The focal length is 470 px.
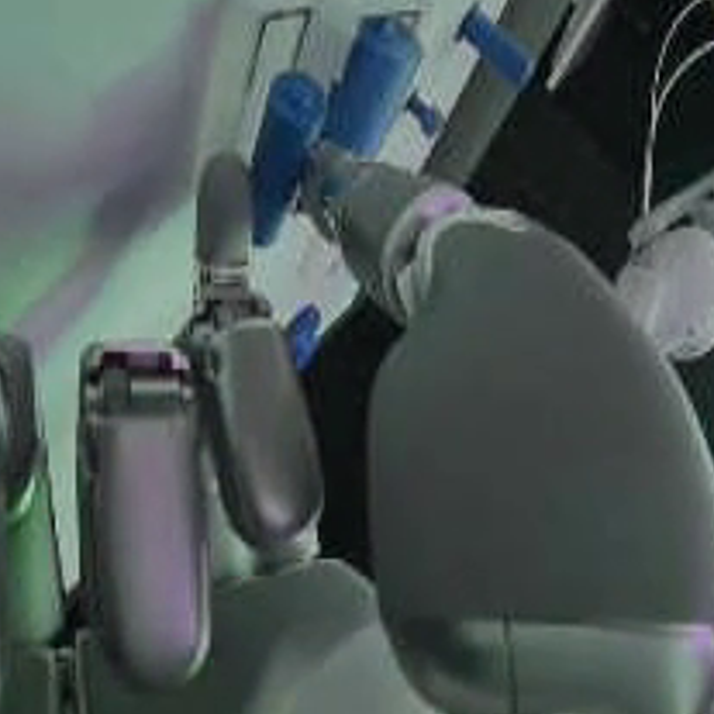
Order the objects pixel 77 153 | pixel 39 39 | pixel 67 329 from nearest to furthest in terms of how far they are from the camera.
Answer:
1. pixel 39 39
2. pixel 77 153
3. pixel 67 329

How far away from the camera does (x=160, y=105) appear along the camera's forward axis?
9.8cm

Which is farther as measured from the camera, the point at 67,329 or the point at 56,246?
the point at 67,329

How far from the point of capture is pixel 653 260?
1.049ft

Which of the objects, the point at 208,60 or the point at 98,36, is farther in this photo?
the point at 208,60

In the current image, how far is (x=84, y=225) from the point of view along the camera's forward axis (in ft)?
0.331

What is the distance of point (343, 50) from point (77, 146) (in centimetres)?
7.5

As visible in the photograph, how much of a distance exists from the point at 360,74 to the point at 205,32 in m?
0.048

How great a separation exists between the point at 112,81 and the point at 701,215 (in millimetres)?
417

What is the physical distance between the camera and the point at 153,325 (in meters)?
0.162

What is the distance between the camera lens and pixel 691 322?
0.302 metres

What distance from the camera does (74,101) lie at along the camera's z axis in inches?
3.00

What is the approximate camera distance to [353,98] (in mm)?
131

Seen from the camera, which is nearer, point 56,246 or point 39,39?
point 39,39

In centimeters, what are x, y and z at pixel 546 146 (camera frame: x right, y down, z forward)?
(97.4, -82.7, 214.8)

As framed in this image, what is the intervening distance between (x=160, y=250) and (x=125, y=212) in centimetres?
2.6

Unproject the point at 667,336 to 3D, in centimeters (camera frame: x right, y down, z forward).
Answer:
(23.8, -0.8, 31.5)

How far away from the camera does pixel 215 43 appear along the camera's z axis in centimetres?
10.0

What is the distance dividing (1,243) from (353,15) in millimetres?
100

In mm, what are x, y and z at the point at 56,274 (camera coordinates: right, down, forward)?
(-76, -16, 102)

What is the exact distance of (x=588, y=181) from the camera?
6.800 ft

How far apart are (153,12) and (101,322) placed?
8.2cm

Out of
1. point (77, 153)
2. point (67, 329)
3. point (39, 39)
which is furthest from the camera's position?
point (67, 329)
